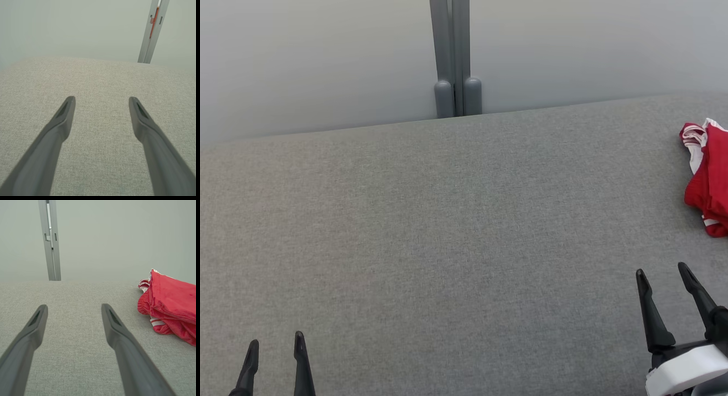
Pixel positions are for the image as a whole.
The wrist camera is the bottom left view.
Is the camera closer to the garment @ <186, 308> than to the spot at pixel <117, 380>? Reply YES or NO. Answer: NO
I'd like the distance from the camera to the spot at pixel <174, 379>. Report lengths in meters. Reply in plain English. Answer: The spot at pixel <174, 379> sits 0.214m from the camera.
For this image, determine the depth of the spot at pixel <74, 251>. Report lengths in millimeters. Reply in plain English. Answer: The range from the camera to the spot at pixel <74, 251> is 717mm.
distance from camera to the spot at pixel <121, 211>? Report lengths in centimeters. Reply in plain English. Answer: Looking through the camera, the spot at pixel <121, 211> is about 65.5cm away.
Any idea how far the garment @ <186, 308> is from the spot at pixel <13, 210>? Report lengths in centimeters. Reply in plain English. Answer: The estimated distance from the spot at pixel <13, 210> to the garment @ <186, 308> is 78.0cm.
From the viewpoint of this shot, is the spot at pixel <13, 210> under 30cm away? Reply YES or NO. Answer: NO
